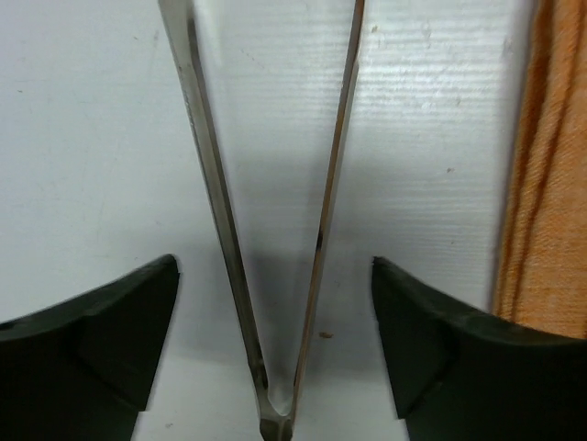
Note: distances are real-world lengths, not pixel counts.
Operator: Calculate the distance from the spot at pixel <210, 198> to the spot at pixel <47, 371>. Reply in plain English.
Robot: Straight-line distance, the spot at pixel <210, 198> to the spot at pixel <47, 371>: 4.6 in.
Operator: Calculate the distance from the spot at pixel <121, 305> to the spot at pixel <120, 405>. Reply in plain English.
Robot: Straight-line distance, the spot at pixel <121, 305> to the spot at pixel <120, 405>: 1.1 in.
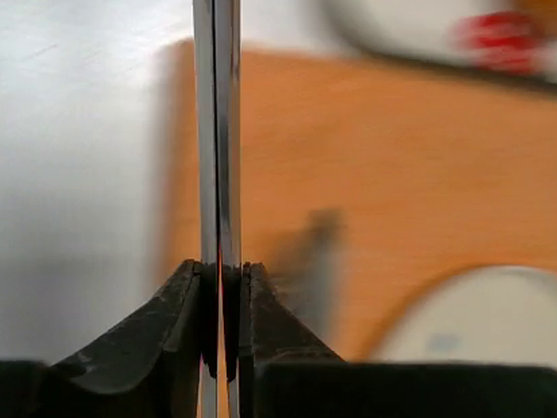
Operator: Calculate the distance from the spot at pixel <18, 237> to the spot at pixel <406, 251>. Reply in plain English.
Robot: Straight-line distance, the spot at pixel <18, 237> to the spot at pixel <406, 251>: 8.5 in.
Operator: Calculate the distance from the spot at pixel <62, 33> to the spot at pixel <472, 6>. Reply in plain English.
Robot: Straight-line distance, the spot at pixel <62, 33> to the spot at pixel <472, 6>: 9.4 in.
